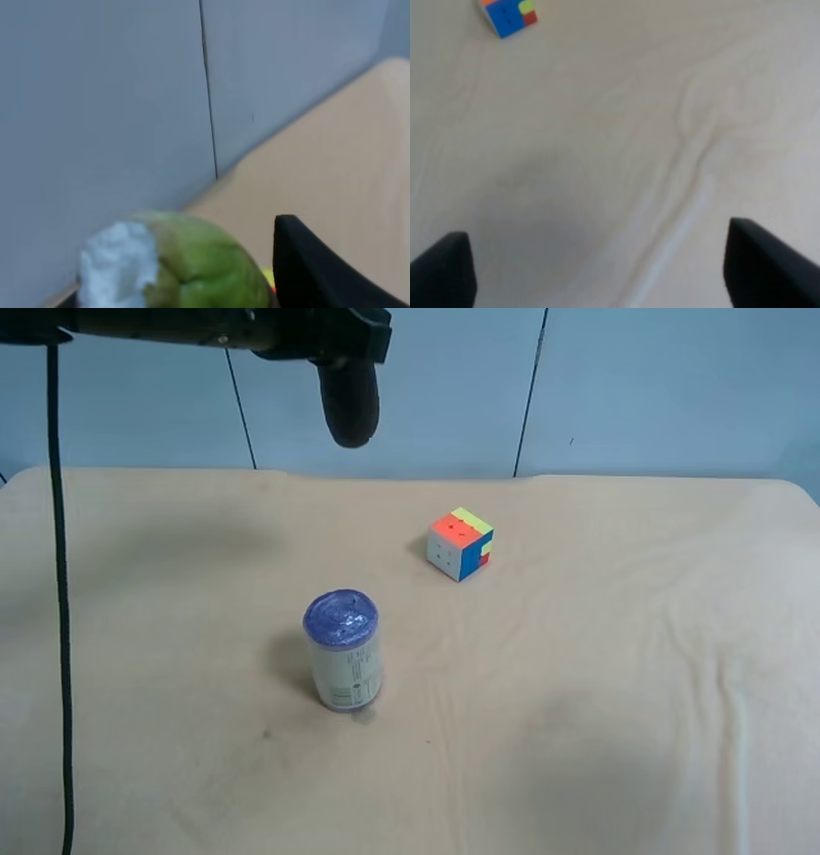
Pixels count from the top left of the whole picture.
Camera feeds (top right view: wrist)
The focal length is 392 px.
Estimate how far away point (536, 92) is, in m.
0.454
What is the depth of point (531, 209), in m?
0.389
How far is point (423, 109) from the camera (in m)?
0.454
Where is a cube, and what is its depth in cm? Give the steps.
Location: (508, 14)
Edge pixels: (488, 19), (537, 19)
Size in the image = 537 - 488 = 49 px
Actual size: about 6.1 cm
Distance from the camera = focal length * actual size / size in the image = 392 * 6.1 / 49 = 48.8 cm
